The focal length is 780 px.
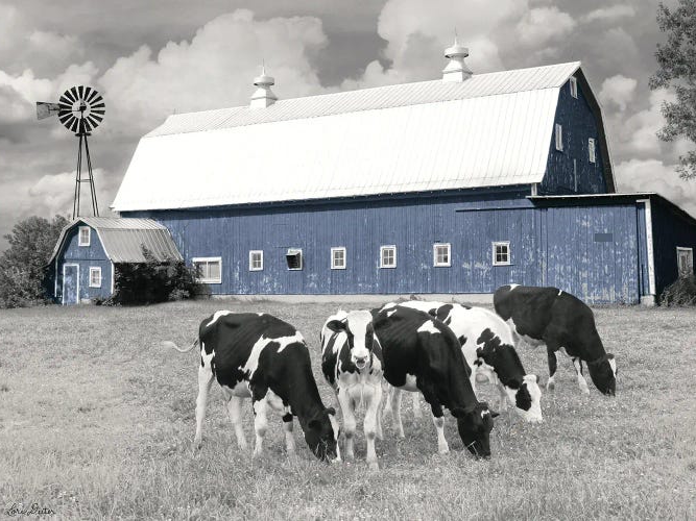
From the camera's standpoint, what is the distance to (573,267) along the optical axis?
27943mm

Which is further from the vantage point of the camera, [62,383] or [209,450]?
[62,383]

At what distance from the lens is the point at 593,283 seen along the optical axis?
90.5 feet

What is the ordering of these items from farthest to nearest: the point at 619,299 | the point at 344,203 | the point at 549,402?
the point at 344,203
the point at 619,299
the point at 549,402

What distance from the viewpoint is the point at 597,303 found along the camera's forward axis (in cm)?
2735

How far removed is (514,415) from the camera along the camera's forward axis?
1049 cm

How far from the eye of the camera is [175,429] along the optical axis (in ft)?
34.5

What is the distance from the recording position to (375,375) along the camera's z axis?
28.0 feet

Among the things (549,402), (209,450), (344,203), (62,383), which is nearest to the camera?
(209,450)

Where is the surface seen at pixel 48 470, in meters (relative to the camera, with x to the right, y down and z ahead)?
(-3.01, 2.11, 7.93)

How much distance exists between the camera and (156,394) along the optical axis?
13245mm

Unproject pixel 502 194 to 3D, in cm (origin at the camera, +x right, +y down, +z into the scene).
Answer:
(587, -252, 2969)

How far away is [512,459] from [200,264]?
99.3 feet

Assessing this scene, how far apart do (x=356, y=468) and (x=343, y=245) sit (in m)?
25.6

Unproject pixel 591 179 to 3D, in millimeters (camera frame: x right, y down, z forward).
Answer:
(10678, -3552, 34237)

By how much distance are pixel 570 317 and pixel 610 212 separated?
15.7 metres

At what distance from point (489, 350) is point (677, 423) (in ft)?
8.24

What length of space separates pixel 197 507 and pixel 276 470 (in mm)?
1346

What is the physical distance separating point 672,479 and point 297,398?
12.3 feet

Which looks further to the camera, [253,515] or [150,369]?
[150,369]

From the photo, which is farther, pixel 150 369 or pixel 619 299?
pixel 619 299

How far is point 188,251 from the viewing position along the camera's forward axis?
37.5 m

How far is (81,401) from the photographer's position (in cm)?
1259
